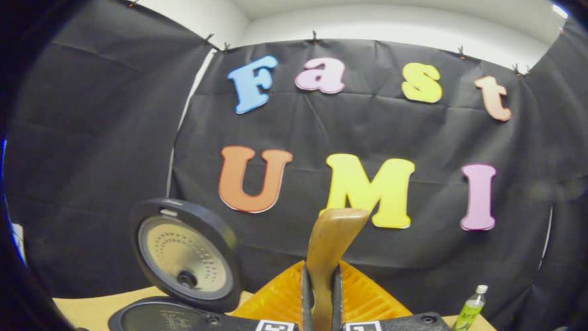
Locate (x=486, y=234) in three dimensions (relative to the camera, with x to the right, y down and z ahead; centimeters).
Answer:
(76.3, 30.3, 55.4)

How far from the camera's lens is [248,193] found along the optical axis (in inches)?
32.46

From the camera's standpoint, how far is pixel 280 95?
0.940 metres

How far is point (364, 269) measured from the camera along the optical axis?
70.6 centimetres

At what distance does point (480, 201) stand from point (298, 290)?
90.1 centimetres

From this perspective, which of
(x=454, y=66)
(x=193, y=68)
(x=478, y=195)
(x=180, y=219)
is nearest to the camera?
(x=180, y=219)

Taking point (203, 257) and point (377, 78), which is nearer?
point (203, 257)

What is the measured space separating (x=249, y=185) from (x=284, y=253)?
331 millimetres

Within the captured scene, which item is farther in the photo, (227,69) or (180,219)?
(227,69)

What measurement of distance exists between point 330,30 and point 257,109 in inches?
33.00

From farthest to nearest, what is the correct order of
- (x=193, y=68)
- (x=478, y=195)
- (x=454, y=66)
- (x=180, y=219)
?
(x=193, y=68), (x=454, y=66), (x=478, y=195), (x=180, y=219)

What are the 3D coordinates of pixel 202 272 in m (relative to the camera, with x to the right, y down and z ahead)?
(-0.178, 0.220, 0.328)

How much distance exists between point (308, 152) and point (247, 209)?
1.155ft

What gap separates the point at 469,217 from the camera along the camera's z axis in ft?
1.997

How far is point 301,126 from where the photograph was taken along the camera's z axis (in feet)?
2.930

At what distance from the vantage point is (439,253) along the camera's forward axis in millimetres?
620

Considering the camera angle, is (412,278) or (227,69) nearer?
(412,278)

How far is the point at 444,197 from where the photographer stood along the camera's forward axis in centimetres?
68.2

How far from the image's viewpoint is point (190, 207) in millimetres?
309

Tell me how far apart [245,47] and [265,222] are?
3.700 ft

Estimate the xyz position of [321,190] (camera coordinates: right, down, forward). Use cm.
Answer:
(10.5, 10.9, 81.9)

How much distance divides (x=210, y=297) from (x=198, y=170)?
2.208ft

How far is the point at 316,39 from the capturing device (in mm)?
1007
